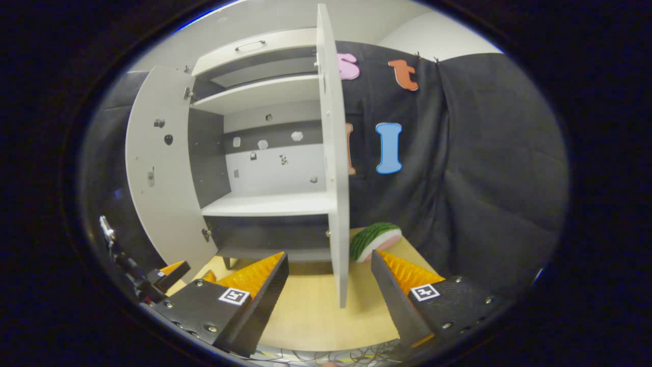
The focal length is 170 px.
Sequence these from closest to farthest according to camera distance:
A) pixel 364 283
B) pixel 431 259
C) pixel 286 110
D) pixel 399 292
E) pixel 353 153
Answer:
pixel 399 292, pixel 364 283, pixel 286 110, pixel 353 153, pixel 431 259

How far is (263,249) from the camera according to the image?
595mm

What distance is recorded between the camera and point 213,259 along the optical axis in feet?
2.145

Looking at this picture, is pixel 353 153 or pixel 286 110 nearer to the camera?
pixel 286 110

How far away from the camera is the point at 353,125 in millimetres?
739

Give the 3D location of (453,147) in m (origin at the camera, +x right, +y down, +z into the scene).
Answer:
(0.758, -0.276, 0.731)

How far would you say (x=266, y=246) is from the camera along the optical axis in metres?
0.614

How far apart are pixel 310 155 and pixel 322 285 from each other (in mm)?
617

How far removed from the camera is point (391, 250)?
0.679 metres

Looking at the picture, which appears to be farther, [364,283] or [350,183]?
[350,183]

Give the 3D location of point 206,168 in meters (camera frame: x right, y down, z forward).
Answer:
(-0.488, -0.086, 0.528)

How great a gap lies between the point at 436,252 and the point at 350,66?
1540mm

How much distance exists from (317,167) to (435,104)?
2.692 feet

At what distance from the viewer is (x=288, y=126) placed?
2.170 ft

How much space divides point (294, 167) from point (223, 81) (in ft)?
2.004

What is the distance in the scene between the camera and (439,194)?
2.903 ft

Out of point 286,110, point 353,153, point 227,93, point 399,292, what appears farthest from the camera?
point 353,153

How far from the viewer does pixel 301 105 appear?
0.635 metres

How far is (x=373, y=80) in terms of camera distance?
659 mm

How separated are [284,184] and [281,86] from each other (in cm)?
47.8

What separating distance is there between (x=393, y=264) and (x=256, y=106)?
788 millimetres

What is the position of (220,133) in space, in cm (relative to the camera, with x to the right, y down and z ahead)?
(-50.9, -29.2, 62.0)
